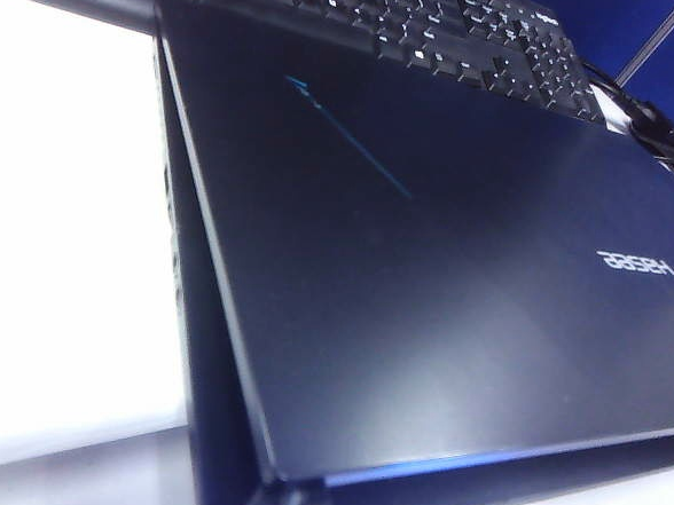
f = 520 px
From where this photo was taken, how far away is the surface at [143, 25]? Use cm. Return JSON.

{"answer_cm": 25.5}

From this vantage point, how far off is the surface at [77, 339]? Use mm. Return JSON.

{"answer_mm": 142}

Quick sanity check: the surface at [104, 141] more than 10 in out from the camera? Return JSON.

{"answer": false}

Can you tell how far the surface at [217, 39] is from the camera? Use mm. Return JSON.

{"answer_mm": 249}

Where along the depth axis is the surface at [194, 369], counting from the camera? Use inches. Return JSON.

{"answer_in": 5.3}

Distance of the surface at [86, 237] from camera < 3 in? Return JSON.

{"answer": false}

